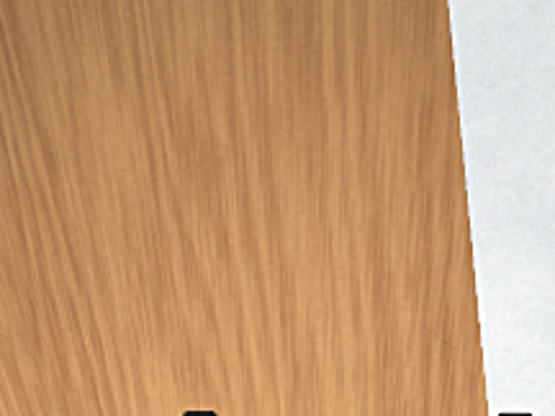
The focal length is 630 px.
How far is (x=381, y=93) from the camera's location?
26.1 centimetres

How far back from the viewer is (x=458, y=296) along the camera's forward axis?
0.291 meters

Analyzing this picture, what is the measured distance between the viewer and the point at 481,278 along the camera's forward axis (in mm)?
284

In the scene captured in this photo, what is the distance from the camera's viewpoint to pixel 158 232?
0.300 m

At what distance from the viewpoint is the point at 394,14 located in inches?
9.79

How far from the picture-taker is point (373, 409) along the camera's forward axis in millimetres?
324

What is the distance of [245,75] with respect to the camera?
26.7cm
